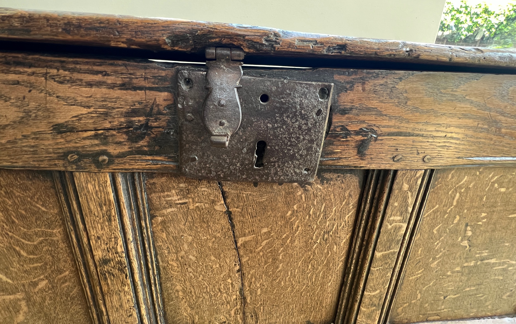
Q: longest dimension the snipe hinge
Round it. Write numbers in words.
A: eleven centimetres
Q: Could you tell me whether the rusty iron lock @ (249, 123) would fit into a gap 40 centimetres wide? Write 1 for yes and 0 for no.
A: 1
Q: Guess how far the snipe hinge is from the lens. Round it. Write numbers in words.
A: thirty centimetres
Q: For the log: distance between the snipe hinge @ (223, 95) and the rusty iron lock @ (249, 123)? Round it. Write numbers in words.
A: four centimetres
